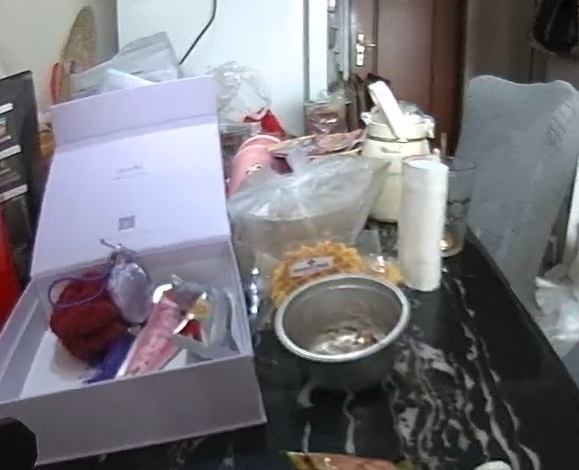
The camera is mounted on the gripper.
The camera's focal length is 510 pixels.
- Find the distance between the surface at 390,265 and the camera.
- 500 millimeters
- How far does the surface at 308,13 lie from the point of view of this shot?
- 1142 millimeters
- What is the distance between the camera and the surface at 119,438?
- 327 millimeters
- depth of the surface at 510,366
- 377 millimeters
